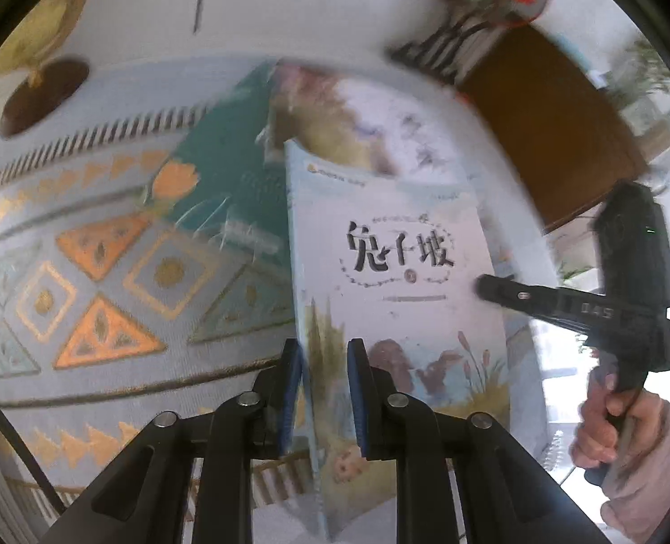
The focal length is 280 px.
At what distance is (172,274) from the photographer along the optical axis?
14.4 centimetres

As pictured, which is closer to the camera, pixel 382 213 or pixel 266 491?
pixel 266 491

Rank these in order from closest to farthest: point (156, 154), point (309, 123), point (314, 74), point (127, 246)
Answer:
point (127, 246) → point (156, 154) → point (309, 123) → point (314, 74)

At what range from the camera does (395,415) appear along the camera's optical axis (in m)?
0.07

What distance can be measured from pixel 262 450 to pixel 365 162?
0.22m

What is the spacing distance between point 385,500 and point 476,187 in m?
0.33

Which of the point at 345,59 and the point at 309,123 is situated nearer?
the point at 309,123

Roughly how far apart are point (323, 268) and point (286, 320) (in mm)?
38

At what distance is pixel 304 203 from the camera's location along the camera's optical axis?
6.87 inches

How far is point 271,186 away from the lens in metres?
0.18

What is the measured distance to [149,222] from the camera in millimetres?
147

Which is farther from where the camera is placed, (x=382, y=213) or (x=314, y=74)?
(x=314, y=74)

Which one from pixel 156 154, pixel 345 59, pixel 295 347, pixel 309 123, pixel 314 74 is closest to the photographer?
pixel 295 347

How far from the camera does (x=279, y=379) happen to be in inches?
3.48

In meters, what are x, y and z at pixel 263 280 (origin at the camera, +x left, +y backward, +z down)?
(0.044, -0.165, 0.005)

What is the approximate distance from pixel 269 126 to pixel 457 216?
179 mm

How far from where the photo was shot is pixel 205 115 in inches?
7.41

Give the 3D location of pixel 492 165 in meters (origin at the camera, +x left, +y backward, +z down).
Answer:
(-0.238, -0.344, -0.161)

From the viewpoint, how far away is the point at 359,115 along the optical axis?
0.804 ft

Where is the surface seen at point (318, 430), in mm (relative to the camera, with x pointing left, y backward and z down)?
(7, -119, 78)

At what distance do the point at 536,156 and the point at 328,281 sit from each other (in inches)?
17.79

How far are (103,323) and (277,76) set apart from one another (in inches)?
10.64

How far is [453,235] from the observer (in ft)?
0.69
